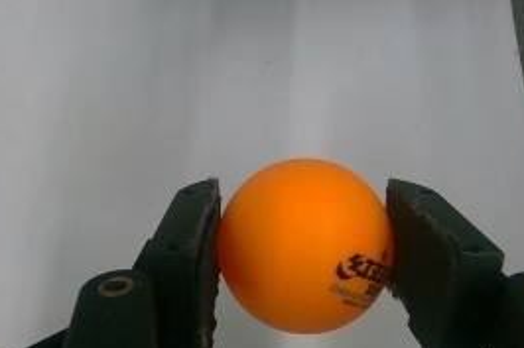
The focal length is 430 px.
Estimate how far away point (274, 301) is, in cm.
8.0
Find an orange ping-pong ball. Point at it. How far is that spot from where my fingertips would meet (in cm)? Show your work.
Where the fingertips would meet: at (302, 215), depth ≈ 11.4 cm
Orange ping-pong ball: at (304, 244), depth ≈ 7.7 cm
Forward = object depth − fingertip depth = 7.7 − 11.4 = -3.7 cm
Right of the fingertips ≈ -0.3 cm
Down from the fingertips ≈ 0.3 cm
Total distance = √(forward² + right² + down²) = √((-3.7)² + (-0.3)² + 0.3²) = 3.7 cm
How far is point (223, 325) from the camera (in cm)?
18.1
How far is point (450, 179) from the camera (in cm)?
19.3
